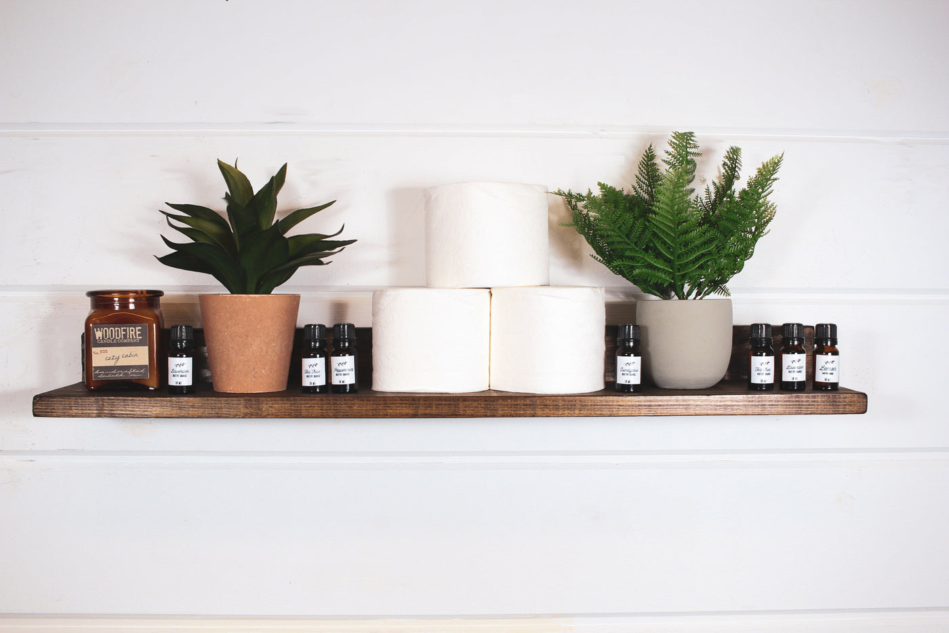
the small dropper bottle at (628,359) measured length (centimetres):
6.8
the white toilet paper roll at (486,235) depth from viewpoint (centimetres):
65.1
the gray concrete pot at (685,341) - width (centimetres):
9.1
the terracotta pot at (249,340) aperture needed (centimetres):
9.4
